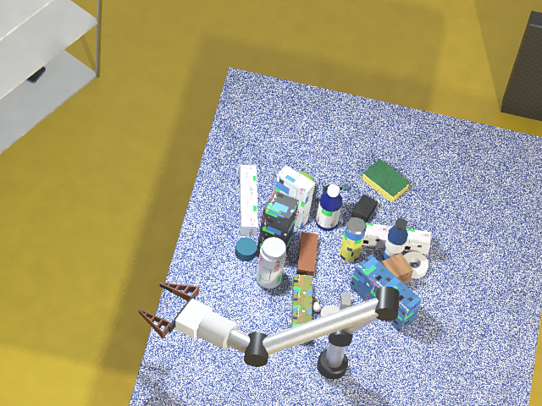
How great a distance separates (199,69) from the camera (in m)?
5.600

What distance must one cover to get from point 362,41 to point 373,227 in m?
1.455

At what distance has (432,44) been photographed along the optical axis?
5.768 meters

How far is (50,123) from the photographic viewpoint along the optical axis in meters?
5.407

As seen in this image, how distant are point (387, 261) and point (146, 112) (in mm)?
1401

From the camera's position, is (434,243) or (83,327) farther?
(83,327)

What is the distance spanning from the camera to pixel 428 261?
4.401 metres

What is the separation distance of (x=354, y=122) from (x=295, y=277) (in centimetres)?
57.7

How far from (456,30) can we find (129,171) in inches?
50.56

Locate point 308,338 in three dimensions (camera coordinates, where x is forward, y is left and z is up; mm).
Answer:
(3935, -87, -315)

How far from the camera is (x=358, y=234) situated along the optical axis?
14.092 ft

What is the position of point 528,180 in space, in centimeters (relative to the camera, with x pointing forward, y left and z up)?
(461.6, -69.8, 6.1)

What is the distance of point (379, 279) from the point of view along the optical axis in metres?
4.259

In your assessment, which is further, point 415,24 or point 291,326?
point 415,24

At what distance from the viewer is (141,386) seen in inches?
162.30

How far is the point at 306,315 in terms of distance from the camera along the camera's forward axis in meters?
4.243

